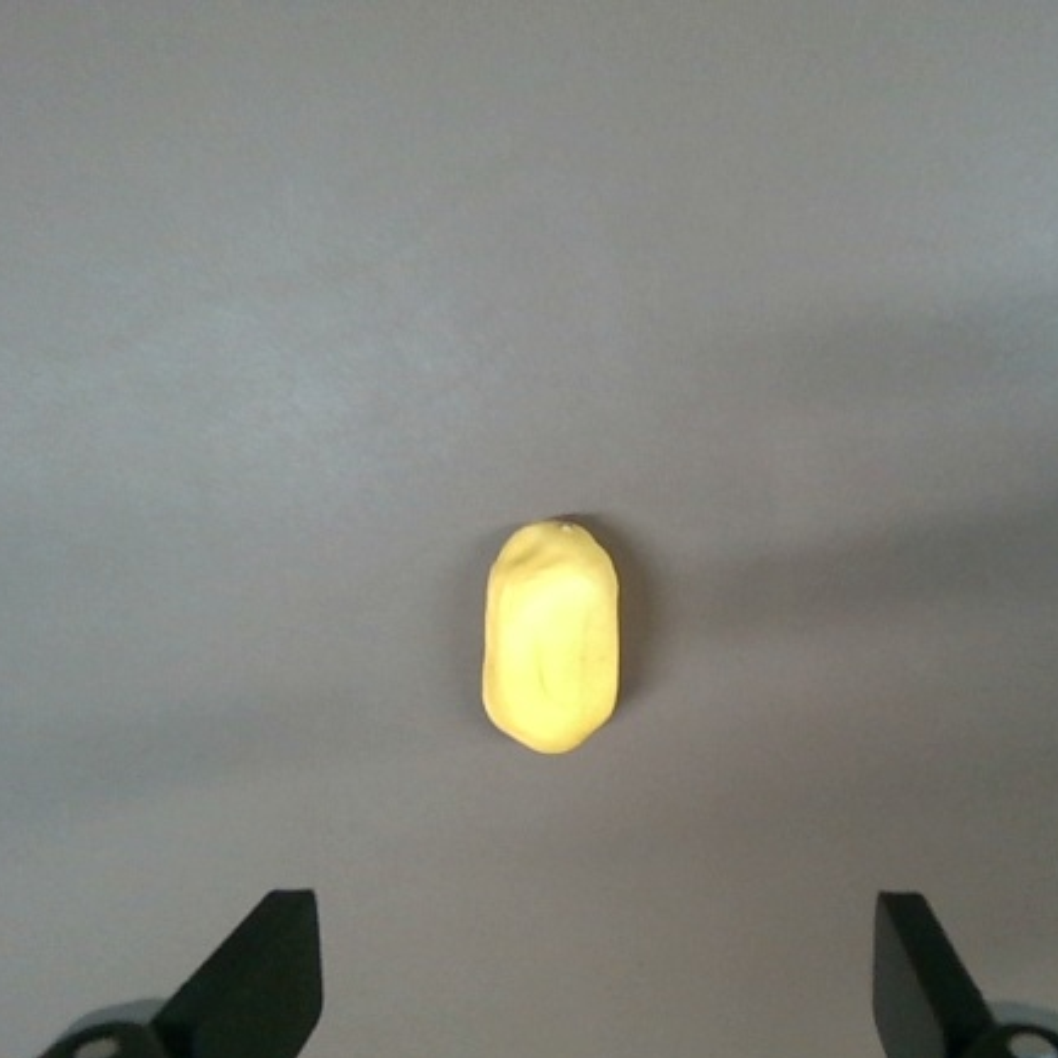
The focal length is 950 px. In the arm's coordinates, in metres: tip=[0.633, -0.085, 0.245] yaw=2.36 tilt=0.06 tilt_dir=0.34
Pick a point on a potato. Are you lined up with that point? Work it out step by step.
Potato: pixel (549, 635)
Going straight down, the gripper lands at: (648, 666)
Error right in the image ≈ -0.033 m
Error up in the image ≈ 0.022 m
Image right, in the arm's axes = (cos(yaw), sin(yaw)) = (cos(2.36), sin(2.36)) = (-0.710, 0.704)
Image up, in the arm's axes = (-sin(yaw), cos(yaw)) = (-0.704, -0.710)
Move = error right × image right + error up × image up = -0.033 × (-0.710, 0.704) + 0.022 × (-0.704, -0.710) = (0.008, -0.039) m
Target = tip + move = (0.633, -0.085) + (0.008, -0.039) = (0.641, -0.124) m
Distance to move = √(0.008² + (-0.039)²) = 0.040 m
Lined up (within 0.02 m)? 0.040 ≥ 0.02, so no
